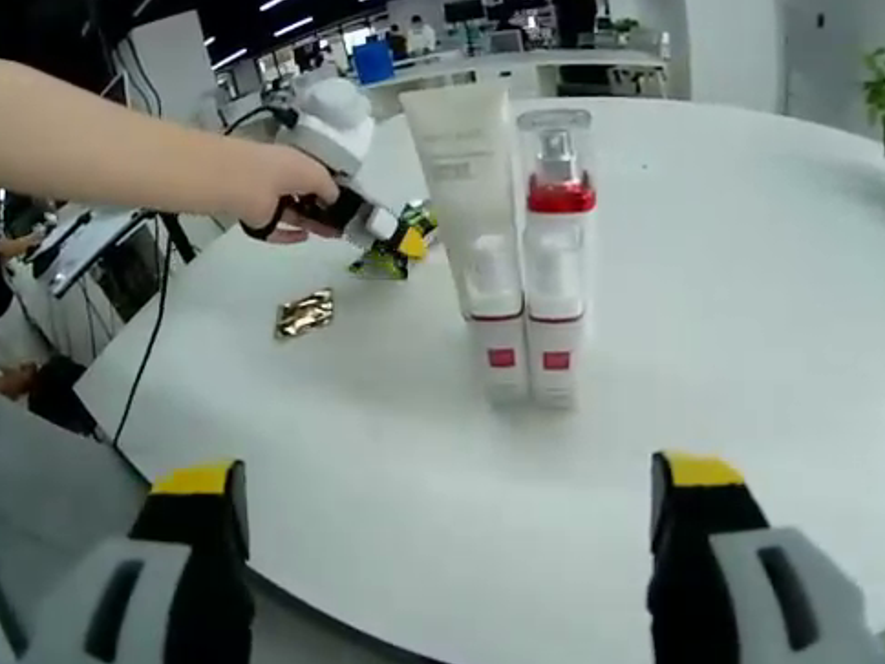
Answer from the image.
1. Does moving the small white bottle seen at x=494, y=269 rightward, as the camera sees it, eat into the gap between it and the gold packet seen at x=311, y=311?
no
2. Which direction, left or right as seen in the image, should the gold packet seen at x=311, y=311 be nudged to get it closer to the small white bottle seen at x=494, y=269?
right
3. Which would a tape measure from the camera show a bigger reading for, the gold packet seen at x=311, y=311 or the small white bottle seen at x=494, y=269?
the gold packet
